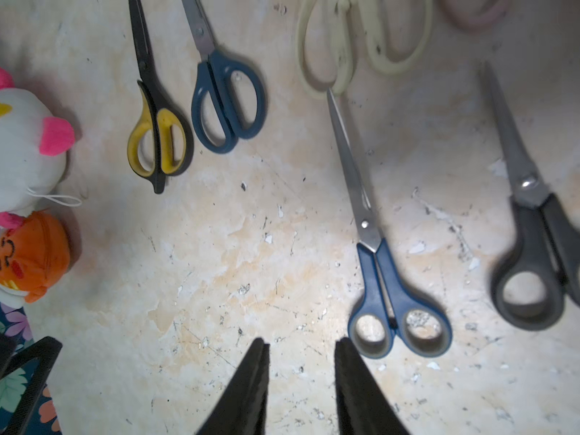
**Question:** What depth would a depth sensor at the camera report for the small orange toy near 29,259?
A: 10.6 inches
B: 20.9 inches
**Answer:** A

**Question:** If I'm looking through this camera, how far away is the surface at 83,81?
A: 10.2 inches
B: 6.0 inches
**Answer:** A

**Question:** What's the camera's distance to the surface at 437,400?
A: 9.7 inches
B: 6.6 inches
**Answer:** B

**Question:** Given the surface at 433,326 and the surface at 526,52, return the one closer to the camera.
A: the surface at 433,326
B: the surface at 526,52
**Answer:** B

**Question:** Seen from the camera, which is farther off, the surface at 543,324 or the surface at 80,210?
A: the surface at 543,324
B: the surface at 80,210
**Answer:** B

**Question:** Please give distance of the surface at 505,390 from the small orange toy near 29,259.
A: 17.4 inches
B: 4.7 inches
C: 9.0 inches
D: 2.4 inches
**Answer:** A

